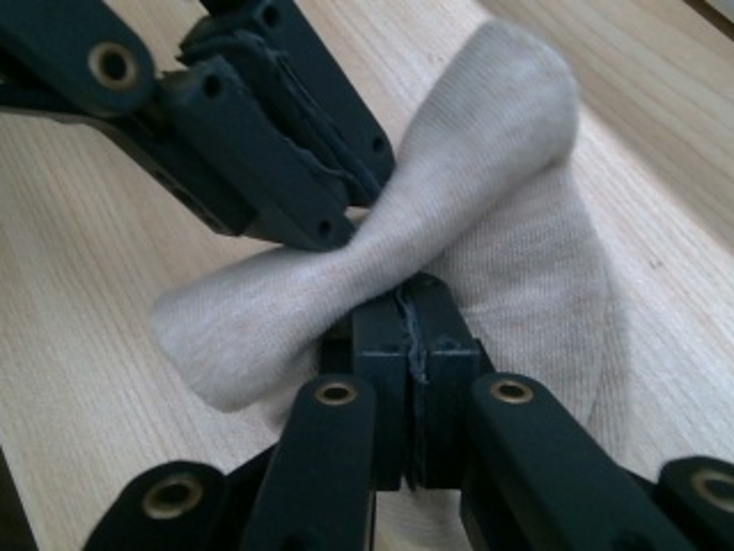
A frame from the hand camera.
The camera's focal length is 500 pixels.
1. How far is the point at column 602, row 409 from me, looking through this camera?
Somewhere near 11.0 cm.
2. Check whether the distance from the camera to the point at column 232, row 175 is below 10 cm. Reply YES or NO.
YES
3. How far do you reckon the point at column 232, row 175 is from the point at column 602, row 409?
9.2 cm or so.
